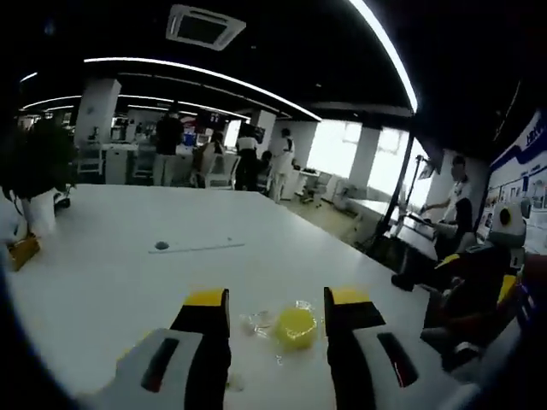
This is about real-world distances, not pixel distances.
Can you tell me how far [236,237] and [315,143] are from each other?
5693 mm

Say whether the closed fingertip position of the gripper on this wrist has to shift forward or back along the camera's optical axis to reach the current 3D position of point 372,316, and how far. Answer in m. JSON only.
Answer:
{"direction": "back", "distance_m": 0.062}

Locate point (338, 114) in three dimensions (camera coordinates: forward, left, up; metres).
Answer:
(4.859, -1.908, 2.829)

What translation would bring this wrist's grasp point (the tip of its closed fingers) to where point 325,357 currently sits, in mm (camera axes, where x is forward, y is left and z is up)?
(107, -89, -223)

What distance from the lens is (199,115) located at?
283.9cm

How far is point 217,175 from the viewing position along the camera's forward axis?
2.456m

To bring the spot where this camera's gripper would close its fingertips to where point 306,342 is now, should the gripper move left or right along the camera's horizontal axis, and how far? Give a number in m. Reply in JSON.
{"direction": "right", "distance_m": 0.054}

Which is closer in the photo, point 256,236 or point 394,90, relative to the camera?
point 256,236

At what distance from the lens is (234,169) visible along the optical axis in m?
2.602

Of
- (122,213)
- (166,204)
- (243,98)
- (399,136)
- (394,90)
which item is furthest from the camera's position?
(243,98)

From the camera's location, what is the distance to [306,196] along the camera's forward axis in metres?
4.813

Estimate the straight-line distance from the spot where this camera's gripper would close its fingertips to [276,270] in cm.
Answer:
37.5

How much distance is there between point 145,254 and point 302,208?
3.871 metres

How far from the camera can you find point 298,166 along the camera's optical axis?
16.424 ft

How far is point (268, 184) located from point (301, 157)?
2.905 meters

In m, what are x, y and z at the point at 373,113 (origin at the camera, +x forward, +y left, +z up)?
(3.540, -2.333, 2.248)

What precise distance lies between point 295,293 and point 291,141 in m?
3.543

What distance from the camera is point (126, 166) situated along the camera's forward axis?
6.961 ft

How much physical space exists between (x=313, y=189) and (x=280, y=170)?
4.877ft

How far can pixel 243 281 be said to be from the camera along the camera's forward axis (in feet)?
1.306

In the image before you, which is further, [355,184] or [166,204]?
[355,184]

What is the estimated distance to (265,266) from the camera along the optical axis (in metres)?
0.484

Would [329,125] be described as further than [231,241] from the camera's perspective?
Yes

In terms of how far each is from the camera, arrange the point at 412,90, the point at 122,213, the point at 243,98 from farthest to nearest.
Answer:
the point at 243,98 > the point at 412,90 > the point at 122,213

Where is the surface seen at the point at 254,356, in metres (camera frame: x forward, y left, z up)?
(0.216, 0.037, -0.245)

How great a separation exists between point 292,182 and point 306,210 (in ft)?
2.620

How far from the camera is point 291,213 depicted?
101.1 centimetres
